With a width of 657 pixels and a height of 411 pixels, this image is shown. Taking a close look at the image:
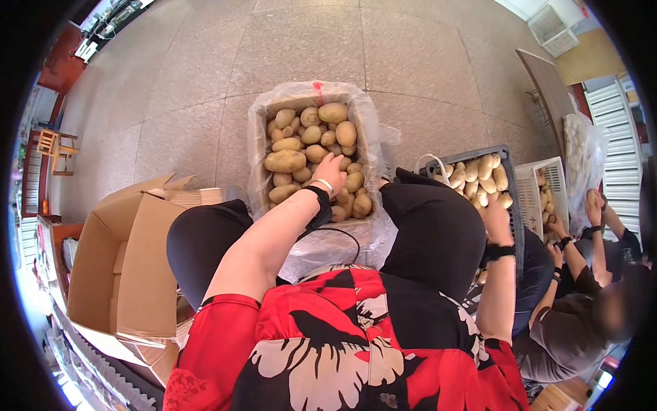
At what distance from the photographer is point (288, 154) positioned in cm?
57.6

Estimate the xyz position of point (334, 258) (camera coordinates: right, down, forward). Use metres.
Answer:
(0.020, 0.166, 0.656)

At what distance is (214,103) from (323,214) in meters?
0.744

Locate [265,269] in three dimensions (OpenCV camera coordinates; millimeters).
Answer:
(-91, 92, 289)

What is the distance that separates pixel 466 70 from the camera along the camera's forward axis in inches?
29.76

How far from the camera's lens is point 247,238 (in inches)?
11.40

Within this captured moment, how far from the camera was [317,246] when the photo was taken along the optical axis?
2.071ft

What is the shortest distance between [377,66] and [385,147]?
0.389 meters

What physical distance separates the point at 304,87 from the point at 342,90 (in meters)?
0.115

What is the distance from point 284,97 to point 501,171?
0.717 m

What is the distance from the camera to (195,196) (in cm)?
57.7

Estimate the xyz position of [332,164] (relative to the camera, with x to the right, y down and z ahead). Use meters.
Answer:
(0.009, -0.099, 0.511)

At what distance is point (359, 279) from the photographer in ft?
0.888

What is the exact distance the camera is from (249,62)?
2.481 feet

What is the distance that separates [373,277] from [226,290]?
7.57 inches

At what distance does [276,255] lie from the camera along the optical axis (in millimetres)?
319

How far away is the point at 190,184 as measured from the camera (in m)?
0.770

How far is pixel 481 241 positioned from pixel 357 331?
0.897 feet
